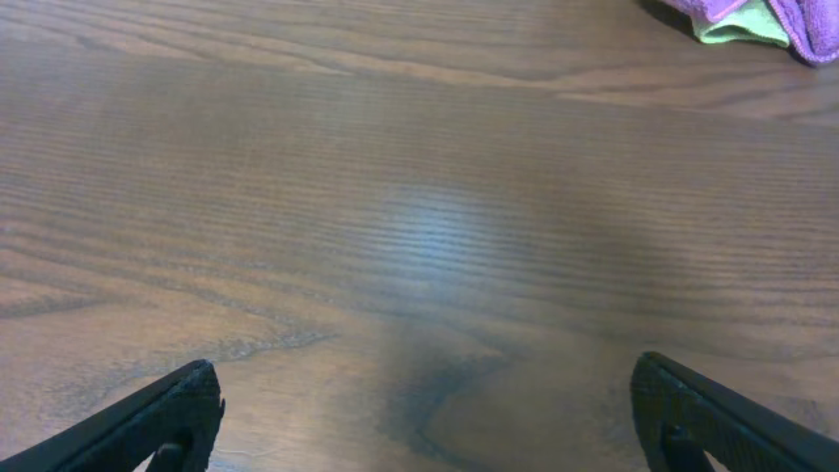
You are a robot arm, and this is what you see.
sideways and up-down gripper shift to the cloth located at (750, 24) = 23.6 cm to the right; 8.3 cm up
gripper approach distance the cloth located at (750, 24) = 26.5 cm
